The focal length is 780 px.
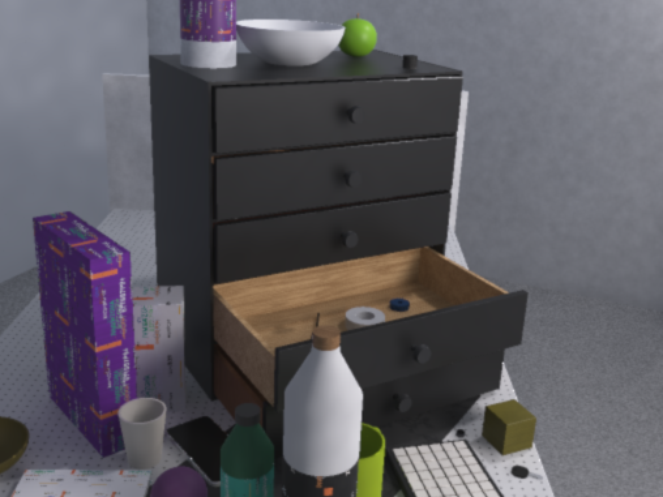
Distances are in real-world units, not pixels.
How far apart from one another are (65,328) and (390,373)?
479mm

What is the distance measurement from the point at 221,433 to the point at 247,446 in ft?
0.892

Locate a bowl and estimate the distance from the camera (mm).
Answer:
[289,41], 1210 mm

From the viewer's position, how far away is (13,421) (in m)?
1.149

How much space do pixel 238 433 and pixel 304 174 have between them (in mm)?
439

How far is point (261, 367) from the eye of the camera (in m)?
1.090

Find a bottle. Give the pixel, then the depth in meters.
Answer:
(247,483), 0.928 meters

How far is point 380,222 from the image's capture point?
130.9 centimetres

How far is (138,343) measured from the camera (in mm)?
1195

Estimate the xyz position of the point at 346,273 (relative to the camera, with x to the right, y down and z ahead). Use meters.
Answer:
(0.027, 0.044, 1.390)

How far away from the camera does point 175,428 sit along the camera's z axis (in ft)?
3.902

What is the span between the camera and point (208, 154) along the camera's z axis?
1.126 metres

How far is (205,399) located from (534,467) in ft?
1.736

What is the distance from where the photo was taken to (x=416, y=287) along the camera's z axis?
1.459 m

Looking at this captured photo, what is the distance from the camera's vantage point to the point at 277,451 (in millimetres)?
1129

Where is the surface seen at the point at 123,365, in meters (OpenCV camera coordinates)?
(-0.293, 0.165, 1.106)
